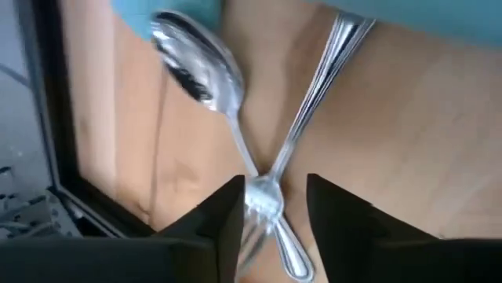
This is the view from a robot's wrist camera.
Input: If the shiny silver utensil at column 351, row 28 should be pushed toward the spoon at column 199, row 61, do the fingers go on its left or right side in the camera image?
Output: right
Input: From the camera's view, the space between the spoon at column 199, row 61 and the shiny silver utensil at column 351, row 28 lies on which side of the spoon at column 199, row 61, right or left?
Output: right
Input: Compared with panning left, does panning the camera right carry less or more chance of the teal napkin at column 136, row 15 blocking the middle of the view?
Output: less
